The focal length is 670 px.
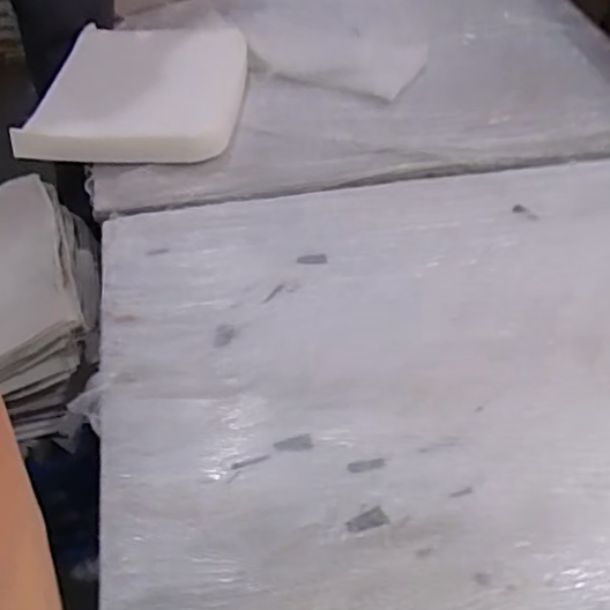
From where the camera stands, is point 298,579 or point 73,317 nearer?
point 298,579

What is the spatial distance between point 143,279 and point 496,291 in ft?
1.878

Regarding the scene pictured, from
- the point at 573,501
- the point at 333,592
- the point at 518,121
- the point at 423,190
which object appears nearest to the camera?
the point at 333,592

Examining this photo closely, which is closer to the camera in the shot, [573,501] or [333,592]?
[333,592]

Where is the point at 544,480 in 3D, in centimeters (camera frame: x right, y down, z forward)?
(30.4, 22.3, 85.6)

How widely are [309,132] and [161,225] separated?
0.378 m

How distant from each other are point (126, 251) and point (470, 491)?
0.686m

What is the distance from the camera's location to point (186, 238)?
1175 millimetres

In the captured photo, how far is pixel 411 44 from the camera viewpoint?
5.125 ft

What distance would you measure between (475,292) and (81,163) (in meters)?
0.784

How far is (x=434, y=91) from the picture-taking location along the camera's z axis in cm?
146.6

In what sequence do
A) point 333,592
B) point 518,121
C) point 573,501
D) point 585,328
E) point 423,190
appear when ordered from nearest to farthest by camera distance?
point 333,592 → point 573,501 → point 585,328 → point 423,190 → point 518,121

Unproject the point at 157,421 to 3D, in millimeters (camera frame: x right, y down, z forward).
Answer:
(-207, 163, 912)

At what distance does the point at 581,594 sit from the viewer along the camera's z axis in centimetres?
75.6

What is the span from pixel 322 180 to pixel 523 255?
0.392 m

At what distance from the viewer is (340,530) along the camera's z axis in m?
0.803

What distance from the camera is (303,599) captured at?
0.746 meters

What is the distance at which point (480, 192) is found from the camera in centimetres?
125.8

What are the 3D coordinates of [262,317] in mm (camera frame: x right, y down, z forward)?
(-67, 19, 1046)

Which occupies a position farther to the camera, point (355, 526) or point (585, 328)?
point (585, 328)

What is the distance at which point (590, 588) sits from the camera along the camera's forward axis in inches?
29.97

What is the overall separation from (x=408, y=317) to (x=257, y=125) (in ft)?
1.995

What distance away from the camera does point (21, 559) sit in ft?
1.153
